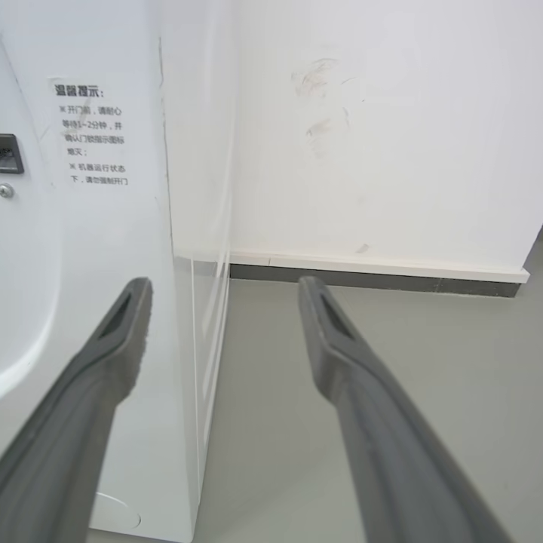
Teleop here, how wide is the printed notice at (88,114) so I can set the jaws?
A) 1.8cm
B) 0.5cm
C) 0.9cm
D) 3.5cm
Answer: D) 3.5cm
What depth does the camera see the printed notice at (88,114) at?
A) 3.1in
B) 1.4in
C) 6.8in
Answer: C) 6.8in
